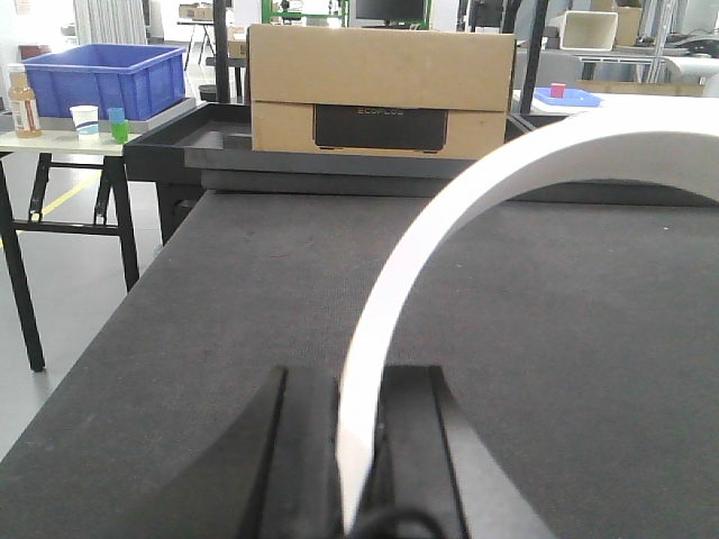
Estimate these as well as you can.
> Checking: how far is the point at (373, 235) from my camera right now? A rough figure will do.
roughly 88 cm
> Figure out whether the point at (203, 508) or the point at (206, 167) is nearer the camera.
the point at (203, 508)
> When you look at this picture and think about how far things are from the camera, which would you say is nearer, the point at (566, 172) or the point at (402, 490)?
the point at (402, 490)
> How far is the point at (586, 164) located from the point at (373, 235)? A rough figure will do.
roughly 73 cm
